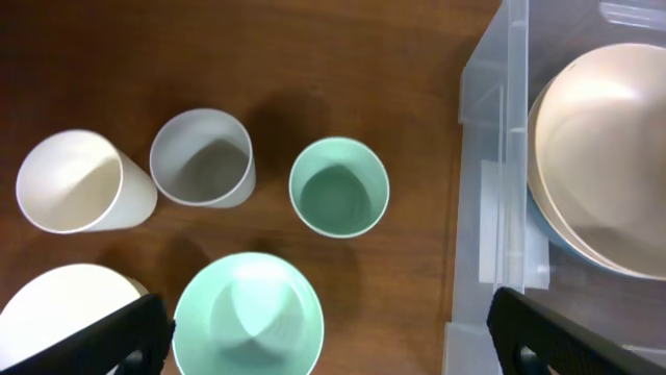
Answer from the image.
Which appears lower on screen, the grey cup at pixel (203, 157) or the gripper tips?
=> In the image, the gripper tips appear lower than the grey cup at pixel (203, 157).
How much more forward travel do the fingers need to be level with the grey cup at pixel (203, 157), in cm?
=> Roughly 23.2 cm.
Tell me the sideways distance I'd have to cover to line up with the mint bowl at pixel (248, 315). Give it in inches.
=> About 3.1 in left.
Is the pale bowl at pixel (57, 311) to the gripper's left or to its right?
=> I'm going with left.
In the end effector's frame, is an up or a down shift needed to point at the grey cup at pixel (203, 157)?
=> For pointing at the grey cup at pixel (203, 157), the required vertical shift in the gripper frame is down.
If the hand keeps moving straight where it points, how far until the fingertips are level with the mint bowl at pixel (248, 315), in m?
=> About 0.158 m.
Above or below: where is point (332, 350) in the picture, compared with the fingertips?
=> Point (332, 350) appears below the fingertips in the picture.
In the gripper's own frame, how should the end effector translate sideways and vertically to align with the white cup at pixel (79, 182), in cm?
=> In gripper coordinates, pointing the fingers straight at the white cup at pixel (79, 182) calls for a shift of 21.8 cm left and 4.9 cm down.
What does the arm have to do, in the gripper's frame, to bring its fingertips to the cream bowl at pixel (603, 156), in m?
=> Go 0.271 m right, 0.047 m down and 0.247 m forward.
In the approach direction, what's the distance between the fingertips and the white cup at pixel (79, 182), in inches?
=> Looks like 7.4 in.
